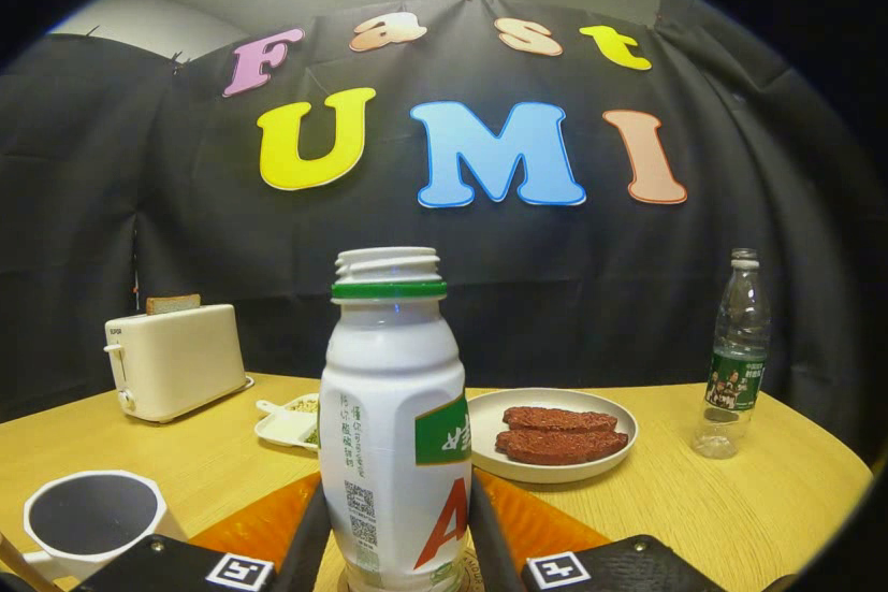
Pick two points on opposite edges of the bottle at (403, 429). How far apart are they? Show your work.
Actual size ≈ 4.7 cm
Endpoints: (319, 429), (468, 429)
Size in the image = 468 − 319 = 149 px
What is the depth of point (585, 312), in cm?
63.4
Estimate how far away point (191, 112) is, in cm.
74.1
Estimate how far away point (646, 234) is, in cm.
57.5
